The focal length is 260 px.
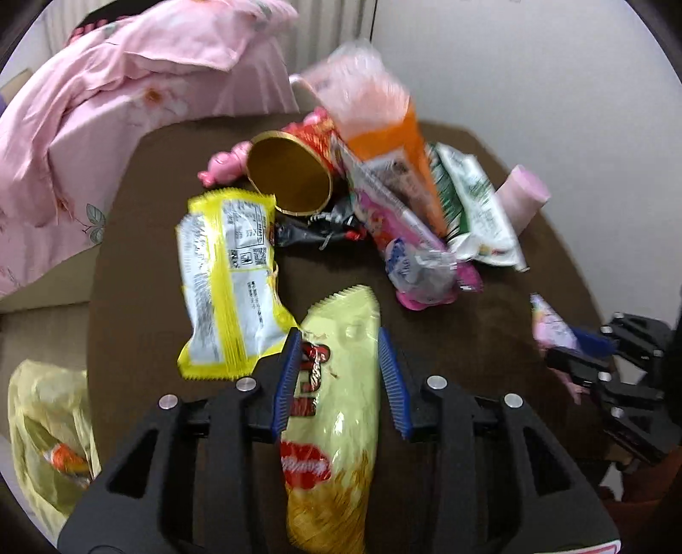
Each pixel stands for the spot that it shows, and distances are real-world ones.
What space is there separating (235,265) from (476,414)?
135 millimetres

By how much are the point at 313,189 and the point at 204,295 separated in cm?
10.4

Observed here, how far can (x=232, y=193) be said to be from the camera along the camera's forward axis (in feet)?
0.526

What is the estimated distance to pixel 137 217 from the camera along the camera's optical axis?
0.171m

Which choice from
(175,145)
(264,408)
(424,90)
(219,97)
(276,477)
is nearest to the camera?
(264,408)

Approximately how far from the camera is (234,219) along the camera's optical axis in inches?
5.97

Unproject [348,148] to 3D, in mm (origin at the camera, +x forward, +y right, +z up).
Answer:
(128, 6, 66)

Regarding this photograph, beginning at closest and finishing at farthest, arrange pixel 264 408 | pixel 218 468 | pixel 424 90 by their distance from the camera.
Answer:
pixel 218 468, pixel 264 408, pixel 424 90

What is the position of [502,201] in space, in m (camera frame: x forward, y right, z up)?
(0.222, 0.168, 0.072)

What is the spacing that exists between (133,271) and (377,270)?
18.0 cm

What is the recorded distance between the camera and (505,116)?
628mm

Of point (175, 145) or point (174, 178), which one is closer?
point (174, 178)

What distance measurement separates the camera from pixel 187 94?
24.1cm

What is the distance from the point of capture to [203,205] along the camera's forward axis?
155 millimetres

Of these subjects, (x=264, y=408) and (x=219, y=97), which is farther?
(x=219, y=97)

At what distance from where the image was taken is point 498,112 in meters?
0.653

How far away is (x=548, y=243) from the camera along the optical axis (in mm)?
258

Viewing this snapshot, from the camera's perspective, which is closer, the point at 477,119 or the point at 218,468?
the point at 218,468

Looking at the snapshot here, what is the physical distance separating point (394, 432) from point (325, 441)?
0.172ft

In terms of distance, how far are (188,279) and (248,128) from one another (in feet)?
0.692

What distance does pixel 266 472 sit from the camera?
10.6 centimetres

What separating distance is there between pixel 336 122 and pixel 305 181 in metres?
0.062

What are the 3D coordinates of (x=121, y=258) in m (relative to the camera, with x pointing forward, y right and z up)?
(0.151, -0.167, 0.011)
